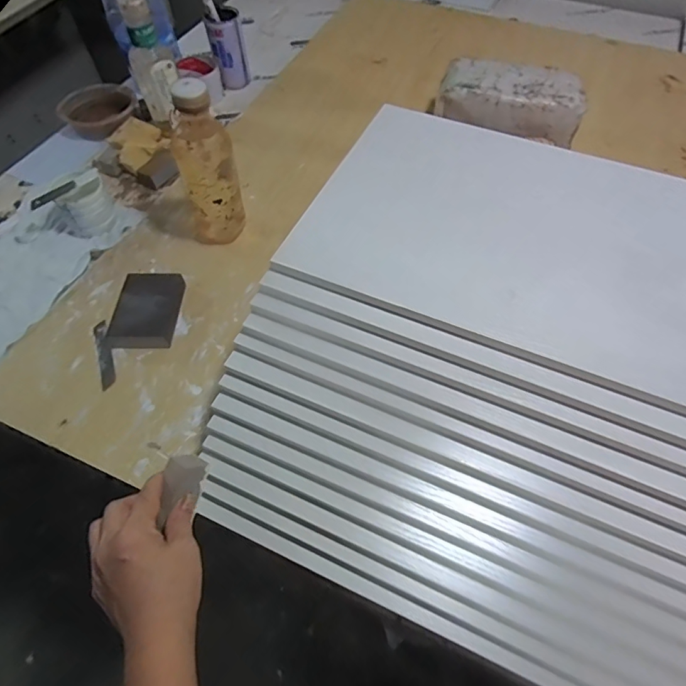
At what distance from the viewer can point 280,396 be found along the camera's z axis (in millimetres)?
430

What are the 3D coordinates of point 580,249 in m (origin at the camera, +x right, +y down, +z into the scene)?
(0.239, -0.093, 0.454)

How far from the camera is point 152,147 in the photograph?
29.57 inches

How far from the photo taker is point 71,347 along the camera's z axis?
553 millimetres

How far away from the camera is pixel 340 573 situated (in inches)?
16.38

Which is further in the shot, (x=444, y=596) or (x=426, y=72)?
(x=426, y=72)

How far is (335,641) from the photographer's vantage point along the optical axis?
3.665ft

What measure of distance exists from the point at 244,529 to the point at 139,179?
0.58 meters

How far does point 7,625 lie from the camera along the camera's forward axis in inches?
45.43

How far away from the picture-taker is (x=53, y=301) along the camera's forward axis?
610 mm

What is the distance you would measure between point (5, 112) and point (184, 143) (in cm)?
141.5

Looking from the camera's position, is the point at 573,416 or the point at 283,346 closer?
the point at 573,416

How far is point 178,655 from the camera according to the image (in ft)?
1.05

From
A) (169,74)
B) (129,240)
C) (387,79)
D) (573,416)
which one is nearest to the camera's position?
(573,416)

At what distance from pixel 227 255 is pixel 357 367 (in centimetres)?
32.1

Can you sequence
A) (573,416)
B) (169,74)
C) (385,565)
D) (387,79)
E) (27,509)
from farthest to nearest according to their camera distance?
(27,509), (387,79), (169,74), (385,565), (573,416)

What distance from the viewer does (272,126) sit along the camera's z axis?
805mm

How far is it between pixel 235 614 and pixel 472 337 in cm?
106.4

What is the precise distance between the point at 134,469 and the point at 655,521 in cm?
47.8

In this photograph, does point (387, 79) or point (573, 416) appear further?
point (387, 79)

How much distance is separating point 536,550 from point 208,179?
0.52 m

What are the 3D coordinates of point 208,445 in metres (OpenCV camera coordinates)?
(-0.129, 0.099, 0.448)

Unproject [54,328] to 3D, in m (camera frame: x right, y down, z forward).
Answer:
(-0.349, -0.017, 0.568)
